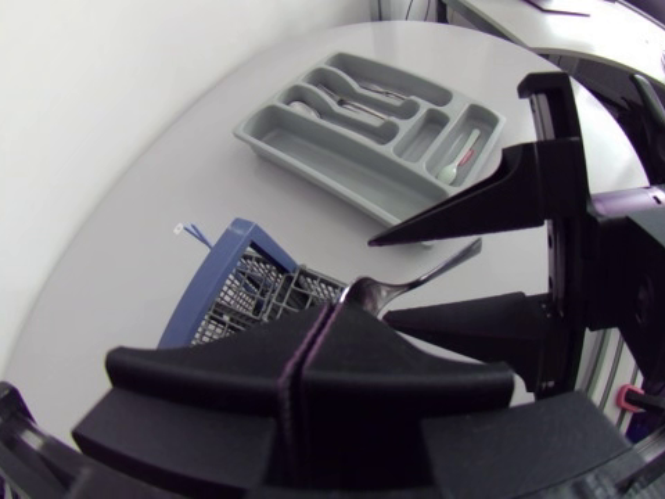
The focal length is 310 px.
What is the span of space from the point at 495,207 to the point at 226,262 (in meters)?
0.143

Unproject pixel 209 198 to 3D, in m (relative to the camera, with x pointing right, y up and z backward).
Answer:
(-0.204, 0.081, -0.488)

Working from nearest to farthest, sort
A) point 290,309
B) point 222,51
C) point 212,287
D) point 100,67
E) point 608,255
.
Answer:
point 608,255, point 212,287, point 290,309, point 100,67, point 222,51

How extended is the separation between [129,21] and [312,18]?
0.602 m

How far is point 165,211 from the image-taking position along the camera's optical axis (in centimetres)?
49.6

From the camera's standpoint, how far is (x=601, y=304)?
0.088 m

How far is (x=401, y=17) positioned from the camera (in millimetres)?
1004

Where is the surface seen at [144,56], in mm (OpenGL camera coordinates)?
(-403, 394, -480)

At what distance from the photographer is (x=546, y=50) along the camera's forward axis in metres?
0.588

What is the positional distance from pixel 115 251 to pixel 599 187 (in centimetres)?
85.4

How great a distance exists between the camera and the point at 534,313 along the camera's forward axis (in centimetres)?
11.7

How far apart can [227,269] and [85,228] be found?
0.592 meters

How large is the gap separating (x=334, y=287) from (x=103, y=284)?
454 mm

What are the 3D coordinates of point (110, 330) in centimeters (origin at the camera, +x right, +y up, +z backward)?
(-36.2, -13.9, -40.8)

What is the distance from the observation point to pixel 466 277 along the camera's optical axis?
36.2cm

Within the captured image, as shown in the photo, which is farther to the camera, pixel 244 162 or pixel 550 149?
pixel 244 162

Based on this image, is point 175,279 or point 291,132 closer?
point 175,279

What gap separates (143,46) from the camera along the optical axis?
46.3cm

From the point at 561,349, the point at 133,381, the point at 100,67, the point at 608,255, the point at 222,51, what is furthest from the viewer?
the point at 222,51

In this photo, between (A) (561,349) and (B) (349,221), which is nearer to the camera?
(A) (561,349)

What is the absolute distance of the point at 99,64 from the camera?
1.324 feet

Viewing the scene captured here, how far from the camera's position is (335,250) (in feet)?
1.340

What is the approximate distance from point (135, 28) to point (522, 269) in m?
0.802
